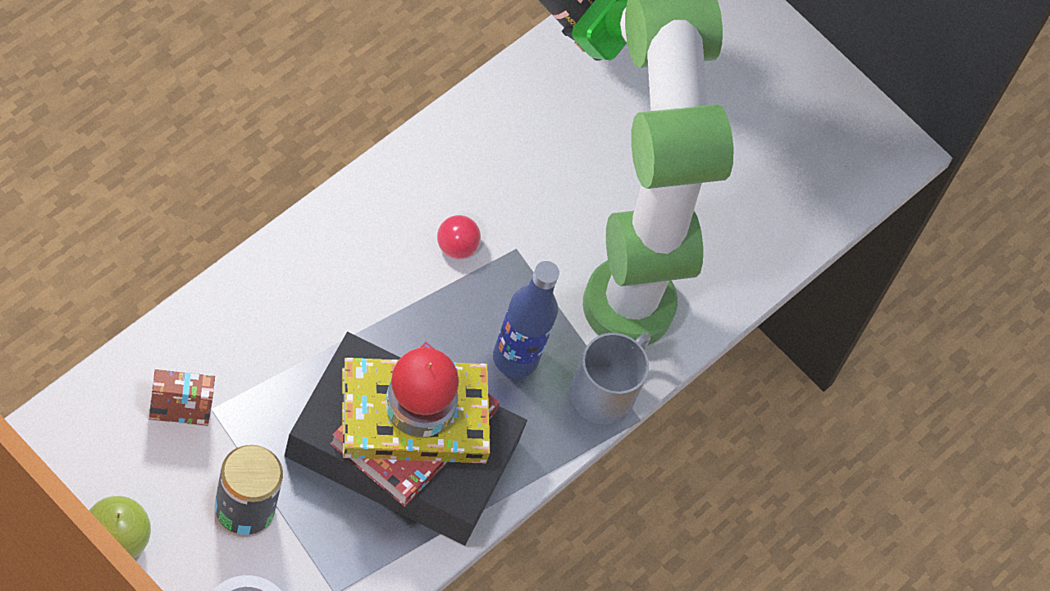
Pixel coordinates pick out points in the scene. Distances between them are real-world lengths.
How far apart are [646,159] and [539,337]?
0.29m

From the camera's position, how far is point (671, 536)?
176.65 inches

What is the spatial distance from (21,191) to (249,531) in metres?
1.18

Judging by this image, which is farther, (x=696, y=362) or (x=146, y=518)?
(x=696, y=362)

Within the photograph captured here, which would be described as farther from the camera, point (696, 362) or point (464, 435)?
point (696, 362)

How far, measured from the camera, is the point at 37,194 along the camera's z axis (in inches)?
180.20

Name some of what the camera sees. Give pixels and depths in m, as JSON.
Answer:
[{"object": "bottle", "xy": [527, 323], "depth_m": 3.626}, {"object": "ball", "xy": [458, 236], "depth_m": 3.774}]

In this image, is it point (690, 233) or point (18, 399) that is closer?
point (690, 233)

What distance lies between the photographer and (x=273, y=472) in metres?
3.52

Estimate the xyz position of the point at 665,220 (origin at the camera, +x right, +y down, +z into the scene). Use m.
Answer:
(0.170, -0.091, 3.581)

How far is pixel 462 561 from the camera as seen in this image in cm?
362.6

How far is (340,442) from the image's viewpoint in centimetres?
357.5

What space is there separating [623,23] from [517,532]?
1.01m

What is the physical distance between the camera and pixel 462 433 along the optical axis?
356.6 cm

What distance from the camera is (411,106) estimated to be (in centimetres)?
476.3

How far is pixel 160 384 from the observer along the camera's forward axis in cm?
357.8

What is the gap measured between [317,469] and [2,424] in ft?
2.31

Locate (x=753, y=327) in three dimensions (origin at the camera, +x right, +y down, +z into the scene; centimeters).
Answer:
(29.8, 4.2, 386.4)
